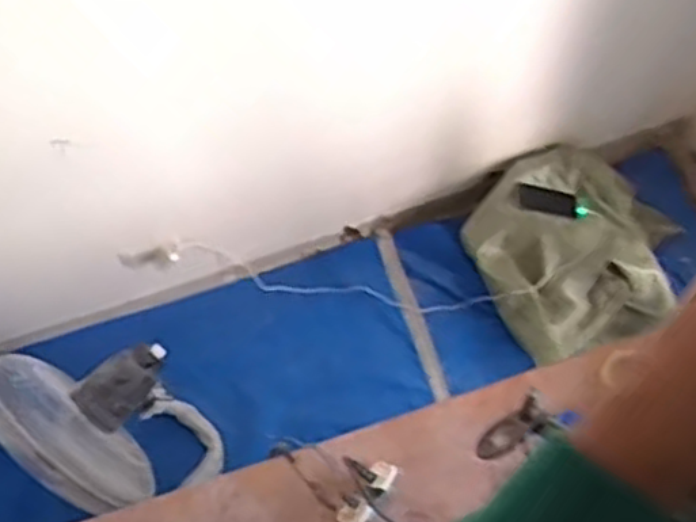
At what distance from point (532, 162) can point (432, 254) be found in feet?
1.111

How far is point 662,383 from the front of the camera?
0.961 ft

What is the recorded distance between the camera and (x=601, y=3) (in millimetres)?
1815

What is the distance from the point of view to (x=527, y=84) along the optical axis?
2.032 m

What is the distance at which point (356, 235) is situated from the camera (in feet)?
7.367

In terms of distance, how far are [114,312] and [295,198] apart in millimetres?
480

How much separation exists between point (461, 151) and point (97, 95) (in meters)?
0.850

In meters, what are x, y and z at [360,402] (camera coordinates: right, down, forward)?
(0.029, 0.338, 2.195)

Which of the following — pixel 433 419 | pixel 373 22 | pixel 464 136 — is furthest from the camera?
pixel 464 136

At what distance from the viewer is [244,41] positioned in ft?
5.649

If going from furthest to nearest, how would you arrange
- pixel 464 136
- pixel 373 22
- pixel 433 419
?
pixel 464 136 > pixel 373 22 > pixel 433 419

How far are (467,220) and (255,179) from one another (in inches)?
21.81

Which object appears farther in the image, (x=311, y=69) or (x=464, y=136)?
(x=464, y=136)

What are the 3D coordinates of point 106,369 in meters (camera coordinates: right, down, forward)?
(-0.471, 0.213, 1.799)

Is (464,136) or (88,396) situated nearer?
(88,396)

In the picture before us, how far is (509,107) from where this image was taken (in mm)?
2095

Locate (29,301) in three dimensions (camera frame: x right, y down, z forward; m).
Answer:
(-0.683, 0.089, 1.988)

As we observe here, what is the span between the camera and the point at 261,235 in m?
2.138

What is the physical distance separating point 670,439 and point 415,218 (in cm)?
196.0

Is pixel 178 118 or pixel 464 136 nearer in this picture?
pixel 178 118

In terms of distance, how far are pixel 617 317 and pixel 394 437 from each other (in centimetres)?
82.9

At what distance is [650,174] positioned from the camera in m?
2.279

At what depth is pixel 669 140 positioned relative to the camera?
7.764 feet
